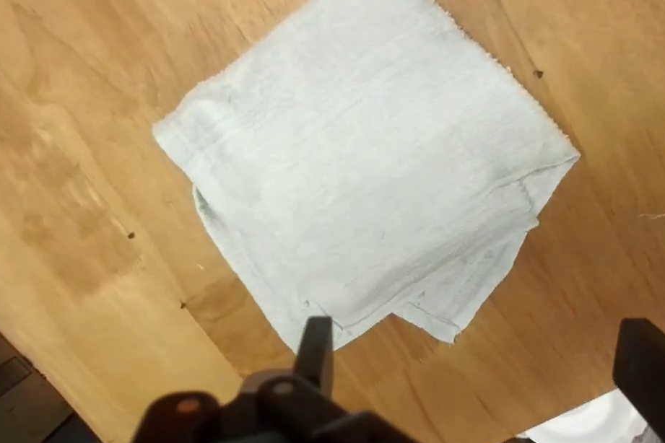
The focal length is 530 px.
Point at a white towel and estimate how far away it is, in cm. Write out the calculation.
Position in the image: (375, 157)
Opposite edges: (269, 34), (477, 309)
Apparent span = √((477 − 269)² + (309 − 34)²) = 345 px
Physical span ≈ 23.1 cm
Depth = focal length × physical span / apparent span = 530 × 23.1 / 345 = 35.5 cm
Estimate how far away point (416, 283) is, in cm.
37.1
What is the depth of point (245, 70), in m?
0.343
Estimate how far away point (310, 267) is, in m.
0.372
